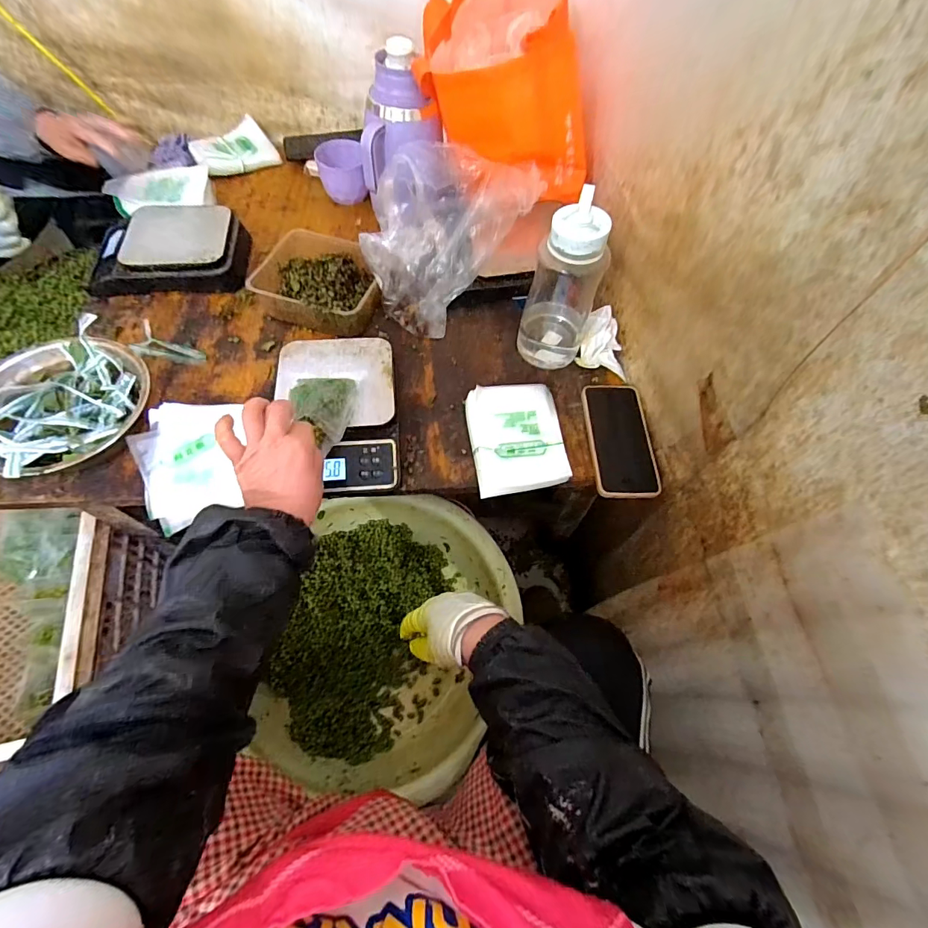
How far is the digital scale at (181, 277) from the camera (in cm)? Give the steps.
Edge pixels: (98, 254), (252, 247)
True span ≈ 24.3 cm
Span in the image = √((252 − 98)² + (254 − 247)²) = 154 px
Focal length ≈ 430 px
Distance from the camera = focal length × true span ÷ span in the image = 430 × 24.3 ÷ 154 = 67.9 cm
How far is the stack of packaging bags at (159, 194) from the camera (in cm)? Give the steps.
Edge pixels: (105, 193), (209, 178)
True span ≈ 18.0 cm
Span in the image = √((209 − 105)² + (193 − 178)²) = 105 px
Distance from the camera = focal length × true span ÷ span in the image = 430 × 18.0 ÷ 105 = 73.7 cm
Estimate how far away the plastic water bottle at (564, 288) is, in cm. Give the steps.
Edge pixels: (593, 186), (531, 365)
True span ≈ 25.0 cm
Span in the image = √((593 − 531)² + (365 − 186)²) = 189 px
Distance from the camera = focal length × true span ÷ span in the image = 430 × 25.0 ÷ 189 = 56.9 cm
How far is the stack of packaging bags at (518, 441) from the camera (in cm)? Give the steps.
Edge pixels: (506, 385), (526, 492)
True span ≈ 14.2 cm
Span in the image = √((526 − 506)² + (492 − 385)²) = 109 px
Distance from the camera = focal length × true span ÷ span in the image = 430 × 14.2 ÷ 109 = 56.0 cm
